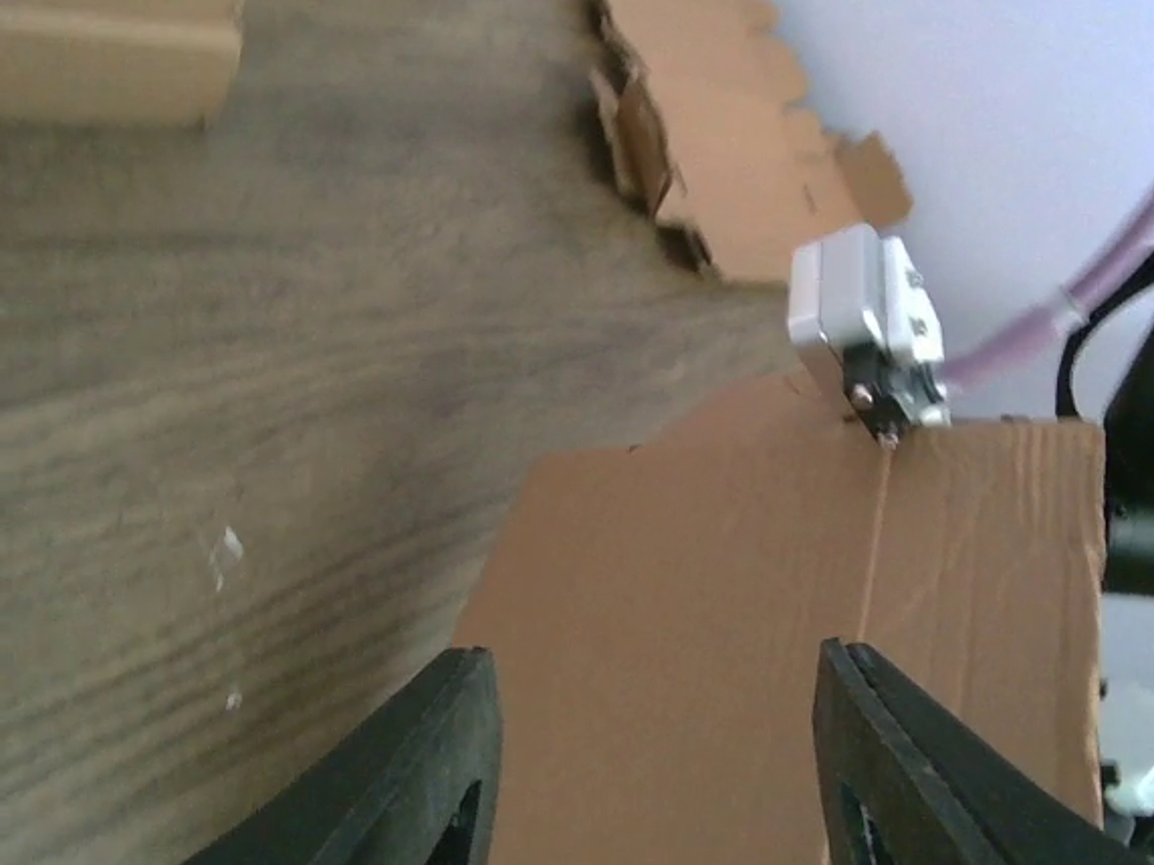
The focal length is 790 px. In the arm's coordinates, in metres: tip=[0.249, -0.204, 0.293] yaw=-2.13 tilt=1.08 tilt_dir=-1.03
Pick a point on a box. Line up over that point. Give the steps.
Box: at (670, 577)
Spot straight below the gripper: (163, 771)
Error right in the picture ≈ 0.085 m
Error up in the picture ≈ 0.047 m
Picture right, in the arm's axes = (cos(yaw), sin(yaw)) = (cos(-2.13), sin(-2.13)) = (-0.531, -0.848)
Picture up, in the arm's axes = (-sin(yaw), cos(yaw)) = (0.848, -0.531)
Move = error right × picture right + error up × picture up = 0.085 × (-0.531, -0.848) + 0.047 × (0.848, -0.531) = (-0.005, -0.097) m
Goal = tip + move = (0.249, -0.204) + (-0.005, -0.097) = (0.244, -0.301) m
Length of the move = √((-0.005)² + (-0.097)²) = 0.097 m
Already lined up (within 0.02 m)? 0.097 ≥ 0.02, so no
